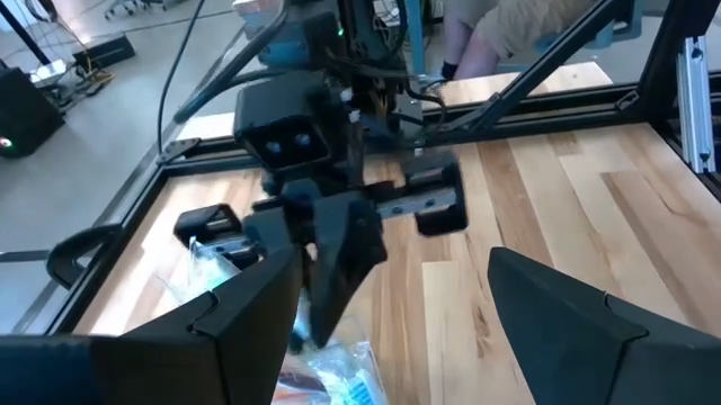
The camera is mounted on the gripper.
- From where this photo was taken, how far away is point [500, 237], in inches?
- The depth is 16.1 inches.
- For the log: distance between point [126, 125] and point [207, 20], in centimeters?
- Roughly 195.4 centimeters in a straight line.
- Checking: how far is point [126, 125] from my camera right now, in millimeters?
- Estimated at 2876 millimeters.
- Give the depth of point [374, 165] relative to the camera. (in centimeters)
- Roughly 53.6 centimeters.
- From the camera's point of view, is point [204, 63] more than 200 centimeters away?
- Yes
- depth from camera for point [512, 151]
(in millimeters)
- 504 millimeters.
